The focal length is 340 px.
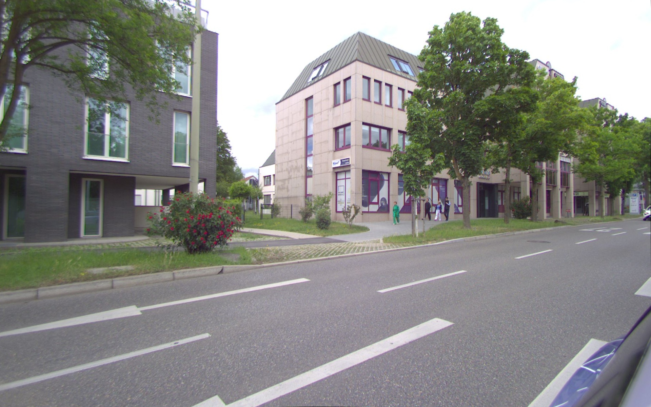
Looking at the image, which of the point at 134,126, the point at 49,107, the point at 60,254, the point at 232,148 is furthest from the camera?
the point at 232,148

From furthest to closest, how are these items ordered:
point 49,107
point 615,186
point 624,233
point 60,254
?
point 615,186
point 624,233
point 49,107
point 60,254

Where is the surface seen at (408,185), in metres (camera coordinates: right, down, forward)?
(3.85, -0.59, 14.83)

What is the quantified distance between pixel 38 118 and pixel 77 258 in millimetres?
9634

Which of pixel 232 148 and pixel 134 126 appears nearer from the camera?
pixel 134 126

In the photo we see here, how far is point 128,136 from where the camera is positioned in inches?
613

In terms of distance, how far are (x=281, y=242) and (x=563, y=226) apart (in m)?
18.7

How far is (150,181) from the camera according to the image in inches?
798

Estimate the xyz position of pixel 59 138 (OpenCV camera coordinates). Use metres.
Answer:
(-10.86, -2.44, 13.95)

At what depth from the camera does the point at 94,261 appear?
7013 mm

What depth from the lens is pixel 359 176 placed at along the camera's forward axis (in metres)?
23.5

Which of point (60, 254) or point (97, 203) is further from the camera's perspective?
point (97, 203)

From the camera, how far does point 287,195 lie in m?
31.3

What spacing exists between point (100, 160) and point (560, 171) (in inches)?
1627

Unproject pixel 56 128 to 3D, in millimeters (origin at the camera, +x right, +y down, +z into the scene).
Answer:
(-10939, -2814, 13882)

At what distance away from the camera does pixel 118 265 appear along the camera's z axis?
720 cm

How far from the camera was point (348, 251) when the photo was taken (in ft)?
32.9

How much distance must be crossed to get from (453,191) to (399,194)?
21.6 ft

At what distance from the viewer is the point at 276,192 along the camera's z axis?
33055 millimetres

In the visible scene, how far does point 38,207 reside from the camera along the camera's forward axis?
13496 mm

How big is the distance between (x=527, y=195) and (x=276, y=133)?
77.0 ft

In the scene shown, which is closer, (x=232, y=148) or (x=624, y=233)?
(x=624, y=233)

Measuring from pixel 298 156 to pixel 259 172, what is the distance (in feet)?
109
